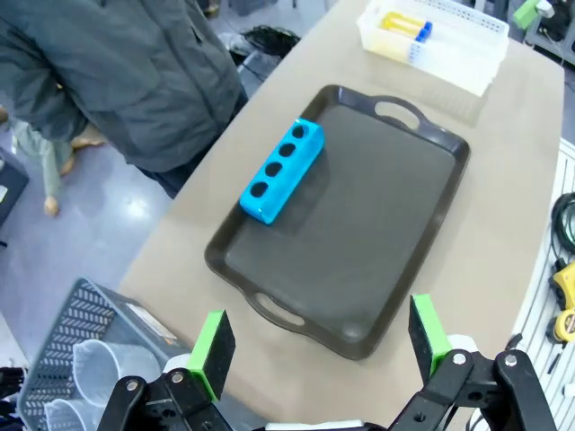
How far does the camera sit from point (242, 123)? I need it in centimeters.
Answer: The camera is 60.0 centimeters from point (242, 123).
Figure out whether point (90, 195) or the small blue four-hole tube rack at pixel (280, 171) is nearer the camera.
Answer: It's the small blue four-hole tube rack at pixel (280, 171).
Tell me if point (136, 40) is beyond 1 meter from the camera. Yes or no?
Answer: no
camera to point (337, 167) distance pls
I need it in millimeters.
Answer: That's 525 millimeters.
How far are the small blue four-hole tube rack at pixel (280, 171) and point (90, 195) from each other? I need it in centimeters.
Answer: ~181.4 centimeters
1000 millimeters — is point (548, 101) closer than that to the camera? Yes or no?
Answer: yes
